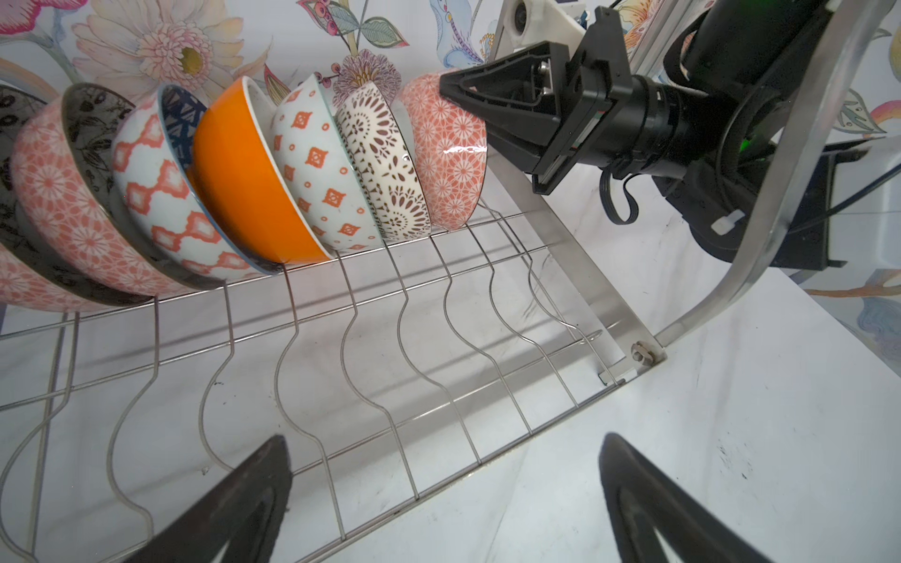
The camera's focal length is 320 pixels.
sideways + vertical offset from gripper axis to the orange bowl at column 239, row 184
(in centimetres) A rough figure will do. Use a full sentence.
Aligning the claw with the orange bowl at column 239, row 184 in the gripper's own frame takes 11 cm left and 5 cm up.

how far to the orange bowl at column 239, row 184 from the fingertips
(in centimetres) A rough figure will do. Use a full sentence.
The orange bowl at column 239, row 184 sits 16 cm from the gripper's fingertips.

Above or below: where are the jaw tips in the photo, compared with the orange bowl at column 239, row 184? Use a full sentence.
The jaw tips appear below the orange bowl at column 239, row 184 in the photo.

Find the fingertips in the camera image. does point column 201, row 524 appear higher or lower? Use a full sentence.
Point column 201, row 524 is lower in the camera image.

